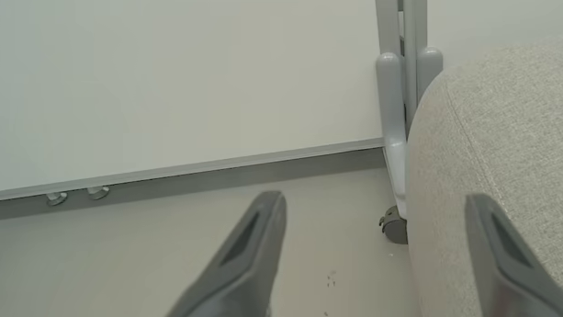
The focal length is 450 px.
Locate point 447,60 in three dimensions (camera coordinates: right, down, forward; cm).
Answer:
(26.9, -16.0, 70.1)

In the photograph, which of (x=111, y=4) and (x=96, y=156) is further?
(x=96, y=156)

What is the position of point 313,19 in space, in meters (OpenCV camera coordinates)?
(0.050, -0.209, 0.684)

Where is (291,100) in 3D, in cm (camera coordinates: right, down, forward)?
(1.9, -9.6, 76.4)

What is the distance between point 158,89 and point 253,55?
0.547 ft

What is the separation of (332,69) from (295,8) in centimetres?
11.0

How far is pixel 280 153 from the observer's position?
0.827 meters

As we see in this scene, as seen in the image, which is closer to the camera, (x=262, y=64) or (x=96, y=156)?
(x=262, y=64)

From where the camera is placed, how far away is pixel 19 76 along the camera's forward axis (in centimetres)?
77.2

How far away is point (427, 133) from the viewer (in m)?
0.402

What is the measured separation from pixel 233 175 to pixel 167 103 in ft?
0.681

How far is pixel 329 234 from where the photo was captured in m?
0.729

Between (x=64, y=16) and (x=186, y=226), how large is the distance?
0.378m

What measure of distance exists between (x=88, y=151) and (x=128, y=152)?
67 mm

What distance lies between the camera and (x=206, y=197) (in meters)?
0.887

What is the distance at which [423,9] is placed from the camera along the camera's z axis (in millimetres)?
660

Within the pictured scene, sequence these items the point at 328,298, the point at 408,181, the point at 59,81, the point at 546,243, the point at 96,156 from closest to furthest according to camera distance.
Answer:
the point at 546,243 → the point at 408,181 → the point at 328,298 → the point at 59,81 → the point at 96,156

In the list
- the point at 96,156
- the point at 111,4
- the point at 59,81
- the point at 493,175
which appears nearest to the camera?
the point at 493,175

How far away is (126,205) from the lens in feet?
3.019

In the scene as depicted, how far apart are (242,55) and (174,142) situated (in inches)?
8.23

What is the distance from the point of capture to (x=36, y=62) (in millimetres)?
757

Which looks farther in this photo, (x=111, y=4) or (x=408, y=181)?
(x=111, y=4)

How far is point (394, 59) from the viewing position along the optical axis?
2.290 feet
